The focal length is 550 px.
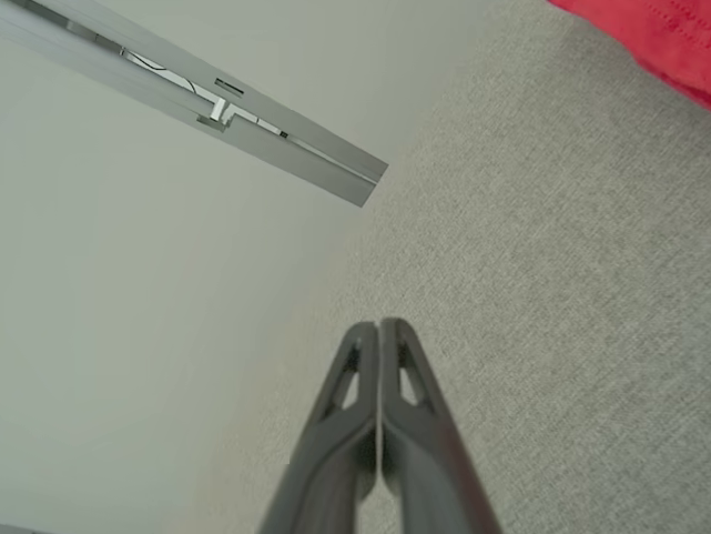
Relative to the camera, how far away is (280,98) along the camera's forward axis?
69.6 centimetres

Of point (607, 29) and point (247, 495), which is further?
point (247, 495)

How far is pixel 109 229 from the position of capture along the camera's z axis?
766 millimetres

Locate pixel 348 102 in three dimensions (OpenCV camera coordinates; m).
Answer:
(-0.009, -0.208, 0.707)

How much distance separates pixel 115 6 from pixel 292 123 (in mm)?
235

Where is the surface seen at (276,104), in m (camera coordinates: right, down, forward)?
(-0.100, -0.203, 0.700)

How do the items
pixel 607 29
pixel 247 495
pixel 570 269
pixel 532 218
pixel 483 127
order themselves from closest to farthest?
pixel 607 29 → pixel 570 269 → pixel 532 218 → pixel 483 127 → pixel 247 495

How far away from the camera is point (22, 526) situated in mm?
1100

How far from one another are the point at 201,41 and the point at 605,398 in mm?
622

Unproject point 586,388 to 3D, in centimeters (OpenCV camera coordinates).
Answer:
(7.7, 4.0, 18.1)

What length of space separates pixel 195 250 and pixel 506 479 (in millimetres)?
676

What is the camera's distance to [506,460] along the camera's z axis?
197 millimetres

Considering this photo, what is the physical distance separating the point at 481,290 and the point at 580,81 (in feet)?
0.34

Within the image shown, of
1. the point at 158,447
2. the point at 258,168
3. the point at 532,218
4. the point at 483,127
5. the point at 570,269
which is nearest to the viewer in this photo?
the point at 570,269

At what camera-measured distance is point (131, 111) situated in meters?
0.69

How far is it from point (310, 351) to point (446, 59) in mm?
453

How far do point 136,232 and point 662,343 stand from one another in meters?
0.73

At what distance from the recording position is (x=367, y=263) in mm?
377

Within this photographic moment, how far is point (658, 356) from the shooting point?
163 mm

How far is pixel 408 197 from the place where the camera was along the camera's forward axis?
0.36 m

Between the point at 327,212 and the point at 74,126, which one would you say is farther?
the point at 327,212

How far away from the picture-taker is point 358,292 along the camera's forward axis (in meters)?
0.36

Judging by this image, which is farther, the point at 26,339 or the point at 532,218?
the point at 26,339
